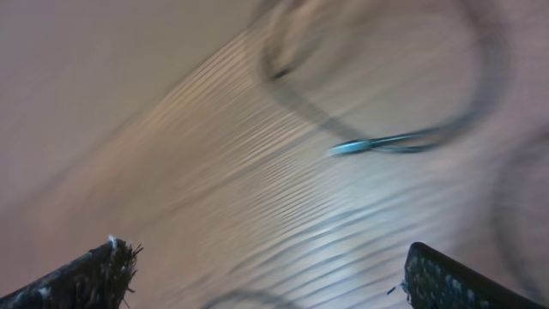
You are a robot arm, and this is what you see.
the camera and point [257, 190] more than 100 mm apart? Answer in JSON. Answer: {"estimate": true}
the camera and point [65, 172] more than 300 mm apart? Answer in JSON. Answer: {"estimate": true}
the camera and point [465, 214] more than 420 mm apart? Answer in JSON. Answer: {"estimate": false}
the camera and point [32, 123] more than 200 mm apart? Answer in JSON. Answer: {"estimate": true}
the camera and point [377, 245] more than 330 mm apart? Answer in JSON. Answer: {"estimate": false}
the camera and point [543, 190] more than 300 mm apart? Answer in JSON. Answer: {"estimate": false}
